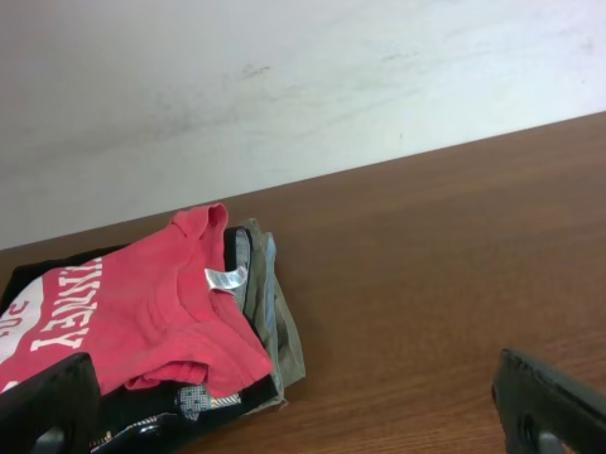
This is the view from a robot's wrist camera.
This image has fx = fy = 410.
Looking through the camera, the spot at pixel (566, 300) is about 321 mm away.
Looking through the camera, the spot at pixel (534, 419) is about 81 mm away.
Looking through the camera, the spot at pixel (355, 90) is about 572 mm away.
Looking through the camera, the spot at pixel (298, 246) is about 475 mm away.
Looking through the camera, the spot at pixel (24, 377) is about 284 mm away.
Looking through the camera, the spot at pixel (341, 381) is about 303 mm away.
